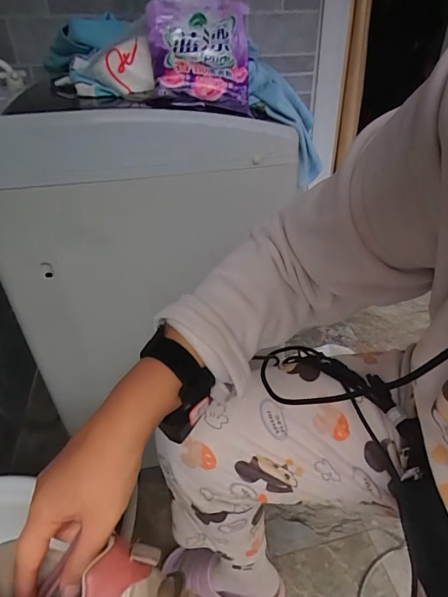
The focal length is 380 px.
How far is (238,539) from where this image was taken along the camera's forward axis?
0.61 m

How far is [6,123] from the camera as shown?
478 mm

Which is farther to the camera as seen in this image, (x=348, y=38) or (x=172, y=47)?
(x=348, y=38)

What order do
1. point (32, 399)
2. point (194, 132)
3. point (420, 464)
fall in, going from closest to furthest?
point (420, 464) < point (194, 132) < point (32, 399)

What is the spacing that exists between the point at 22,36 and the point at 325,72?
737mm

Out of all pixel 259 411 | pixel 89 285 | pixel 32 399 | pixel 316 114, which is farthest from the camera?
pixel 32 399

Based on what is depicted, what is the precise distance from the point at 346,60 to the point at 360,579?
130.6 centimetres

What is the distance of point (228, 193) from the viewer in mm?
613

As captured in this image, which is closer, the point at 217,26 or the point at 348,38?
the point at 217,26

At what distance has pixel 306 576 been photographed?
818mm

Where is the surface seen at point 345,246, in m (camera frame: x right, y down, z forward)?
(0.092, -0.039, 0.287)

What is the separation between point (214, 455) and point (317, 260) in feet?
0.99

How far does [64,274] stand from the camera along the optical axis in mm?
634

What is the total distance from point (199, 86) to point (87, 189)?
0.22 meters

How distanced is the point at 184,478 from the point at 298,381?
0.20 meters

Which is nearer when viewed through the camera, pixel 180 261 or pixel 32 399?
pixel 180 261

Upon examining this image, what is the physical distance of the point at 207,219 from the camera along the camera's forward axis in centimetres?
64.8

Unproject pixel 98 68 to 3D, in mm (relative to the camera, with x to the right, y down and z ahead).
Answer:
(-185, -341, 565)

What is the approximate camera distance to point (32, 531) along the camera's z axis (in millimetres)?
282

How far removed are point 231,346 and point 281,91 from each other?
45.1cm

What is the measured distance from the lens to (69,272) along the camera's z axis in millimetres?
635

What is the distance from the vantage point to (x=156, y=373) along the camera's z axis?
0.31m

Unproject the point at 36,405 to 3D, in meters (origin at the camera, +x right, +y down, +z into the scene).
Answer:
(-0.612, 0.349, 1.285)
